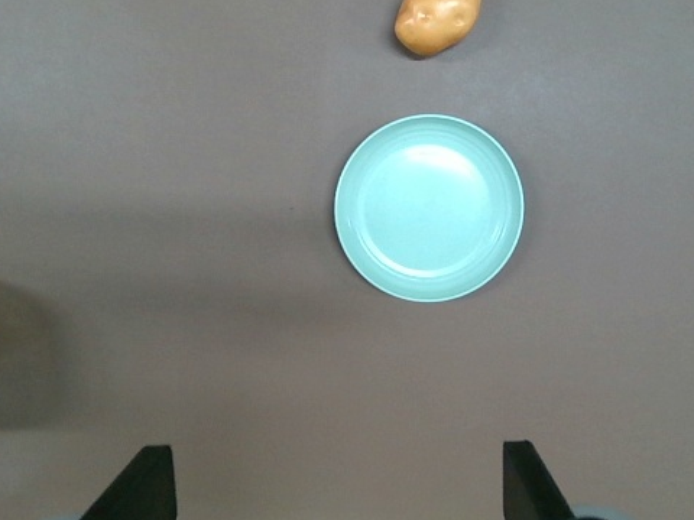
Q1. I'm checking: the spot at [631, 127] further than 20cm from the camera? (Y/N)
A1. Y

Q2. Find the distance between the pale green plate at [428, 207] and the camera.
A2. The depth is 58.9cm.

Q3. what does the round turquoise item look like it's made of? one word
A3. Plastic

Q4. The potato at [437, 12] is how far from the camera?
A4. Estimated at 50.9cm.

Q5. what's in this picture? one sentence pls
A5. A top-down view of a grey surface with a round, pale turquoise item and a potato-like object near the top edge, plus two dark gripper fingers at the bottom.

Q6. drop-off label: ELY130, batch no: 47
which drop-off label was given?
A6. The drop-off label is ELY130.

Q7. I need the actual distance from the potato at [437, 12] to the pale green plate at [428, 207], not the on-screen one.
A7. They're about 19.3cm apart.

